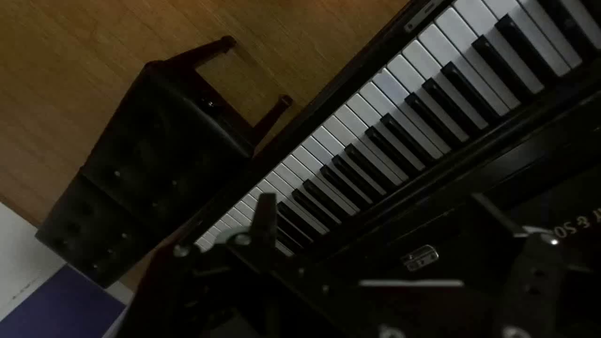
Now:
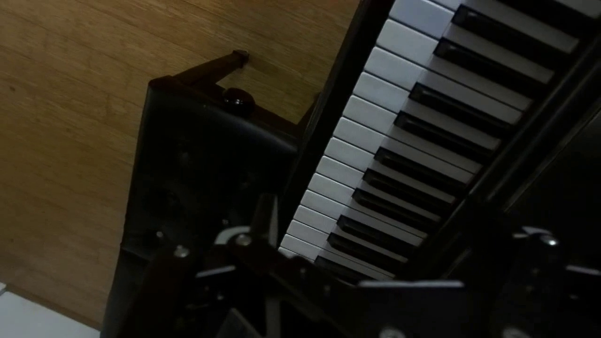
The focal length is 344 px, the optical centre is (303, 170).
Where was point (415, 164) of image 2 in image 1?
[297, 216]
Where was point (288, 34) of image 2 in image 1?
[274, 40]
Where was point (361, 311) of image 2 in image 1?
on the gripper
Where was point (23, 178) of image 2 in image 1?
out of view
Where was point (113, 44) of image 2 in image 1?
out of view
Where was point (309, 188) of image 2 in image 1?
[235, 207]
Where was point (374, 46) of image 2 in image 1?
[290, 154]
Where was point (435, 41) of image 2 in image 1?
[321, 165]
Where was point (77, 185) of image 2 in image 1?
[40, 88]
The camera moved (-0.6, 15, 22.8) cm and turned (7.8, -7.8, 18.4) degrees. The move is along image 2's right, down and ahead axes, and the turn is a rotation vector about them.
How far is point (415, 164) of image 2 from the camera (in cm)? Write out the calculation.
In image 1: (297, 216)
Lens distortion: small
Corrected for the turn = (297, 216) rotated by (-7.8, 7.8, -18.4) degrees = (367, 257)
Shift in y = 257 - 164 = 93 px
Pixels from centre = 257 - 170 = 87 px
Depth = (focal length * move down - pixels from centre * move ahead) / shift = (344 * 15 - 87 * 22.8) / 93 = (5160 - 1983.6) / 93 = 3176.4 / 93 = 34.2 cm
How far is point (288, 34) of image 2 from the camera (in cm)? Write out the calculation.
In image 1: (274, 40)
Lens distortion: small
Corrected for the turn = (274, 40) rotated by (-7.8, 7.8, -18.4) degrees = (290, 99)
Shift in y = 99 - 34 = 65 px
Pixels from centre = 99 - 170 = -71 px
Depth = (focal length * move down - pixels from centre * move ahead) / shift = (344 * 15 - (-71) * 22.8) / 65 = (5160 - (-1618.8)) / 65 = 6778.8 / 65 = 104.3 cm
